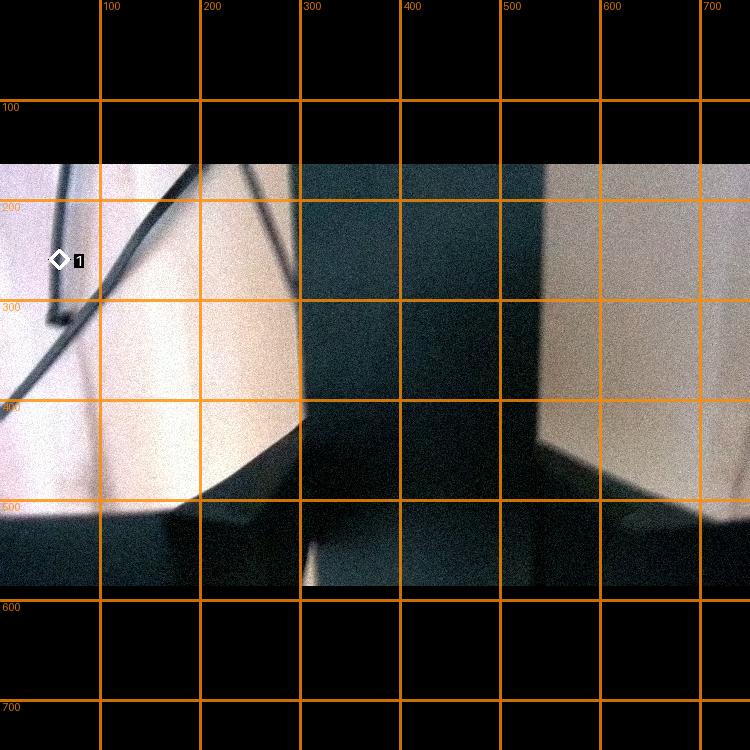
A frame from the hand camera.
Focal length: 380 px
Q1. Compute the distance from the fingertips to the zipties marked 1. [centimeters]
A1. 19.3 centimetres

